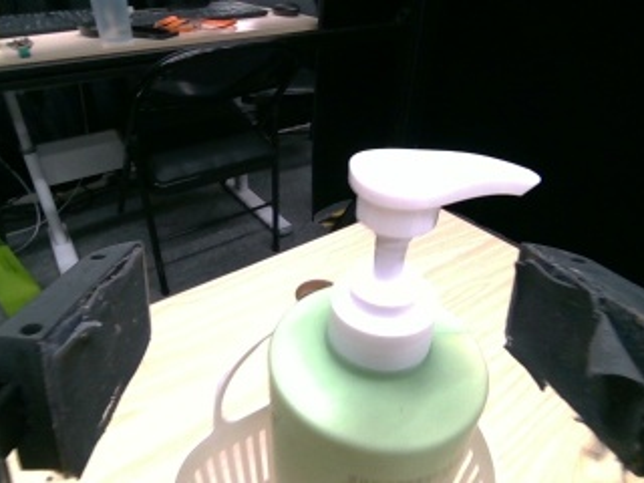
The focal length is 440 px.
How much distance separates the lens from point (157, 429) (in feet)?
1.07

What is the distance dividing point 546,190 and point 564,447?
40.39 inches

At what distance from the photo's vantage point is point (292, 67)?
3.840 ft

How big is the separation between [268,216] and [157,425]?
1407 mm

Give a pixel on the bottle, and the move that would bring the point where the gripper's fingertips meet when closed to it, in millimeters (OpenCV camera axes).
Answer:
(377, 401), offset (16, 43, 26)

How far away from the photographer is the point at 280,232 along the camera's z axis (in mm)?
1676

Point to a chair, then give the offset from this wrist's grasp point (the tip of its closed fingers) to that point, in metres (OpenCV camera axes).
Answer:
(216,129), offset (-0.327, -0.350, 1.202)

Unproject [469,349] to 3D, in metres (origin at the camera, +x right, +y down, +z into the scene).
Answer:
(0.053, 0.039, 0.163)

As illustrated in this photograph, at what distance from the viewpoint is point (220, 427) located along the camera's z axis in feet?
0.73

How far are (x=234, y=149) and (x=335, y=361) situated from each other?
1.20 meters

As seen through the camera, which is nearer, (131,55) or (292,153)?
(131,55)

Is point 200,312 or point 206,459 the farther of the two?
point 200,312

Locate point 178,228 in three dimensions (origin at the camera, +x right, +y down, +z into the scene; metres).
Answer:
(-0.560, -0.051, 1.656)

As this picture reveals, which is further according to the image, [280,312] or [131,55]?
[131,55]

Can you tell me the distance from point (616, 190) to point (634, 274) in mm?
216

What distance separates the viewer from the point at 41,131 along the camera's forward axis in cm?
162.1

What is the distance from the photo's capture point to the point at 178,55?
34.75 inches

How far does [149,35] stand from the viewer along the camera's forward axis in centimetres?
107.3

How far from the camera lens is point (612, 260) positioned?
1149 millimetres
